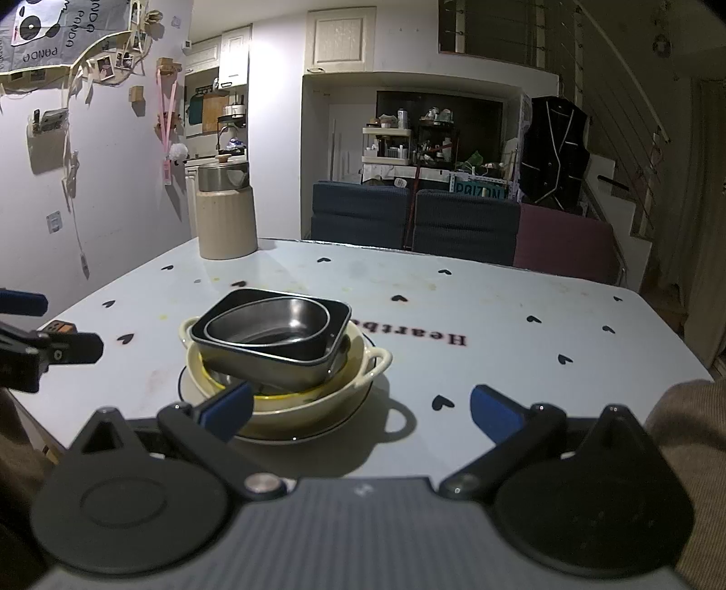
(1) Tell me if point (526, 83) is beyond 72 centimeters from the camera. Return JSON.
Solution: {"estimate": true}
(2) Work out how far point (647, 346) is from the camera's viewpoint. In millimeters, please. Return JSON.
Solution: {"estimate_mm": 444}
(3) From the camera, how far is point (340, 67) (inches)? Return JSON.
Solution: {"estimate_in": 70.2}
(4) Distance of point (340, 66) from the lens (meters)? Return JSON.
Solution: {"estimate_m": 1.779}
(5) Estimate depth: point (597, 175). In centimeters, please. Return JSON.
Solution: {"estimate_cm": 168.6}
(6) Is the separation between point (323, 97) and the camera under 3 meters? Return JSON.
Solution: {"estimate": true}
